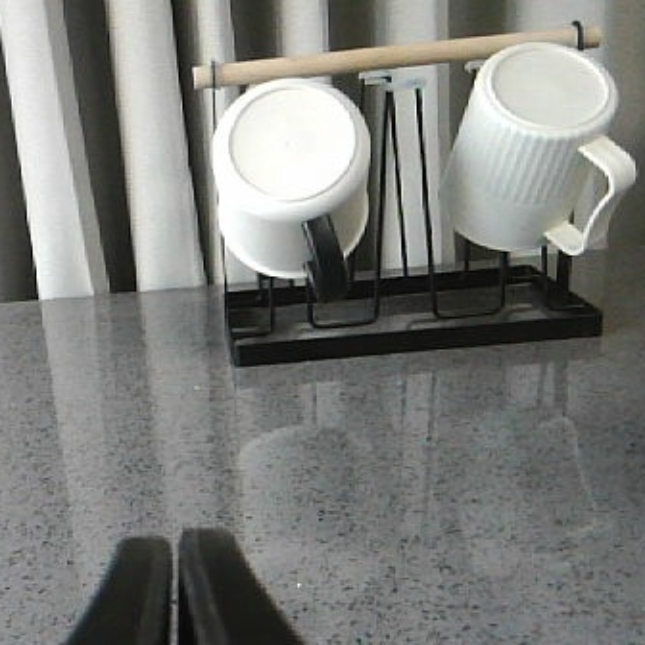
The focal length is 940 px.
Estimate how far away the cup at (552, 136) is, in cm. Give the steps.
Actual size ~ 11.6 cm
Edges: (515, 250), (580, 53)
Size in the image = sqrt((580 - 515)**2 + (250 - 53)**2) = 207 px
Depth = focal length * actual size / size in the image = 940 * 11.6 / 207 = 52.7 cm
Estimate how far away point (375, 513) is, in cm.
39.5
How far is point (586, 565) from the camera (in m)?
0.345
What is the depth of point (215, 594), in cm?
9.5
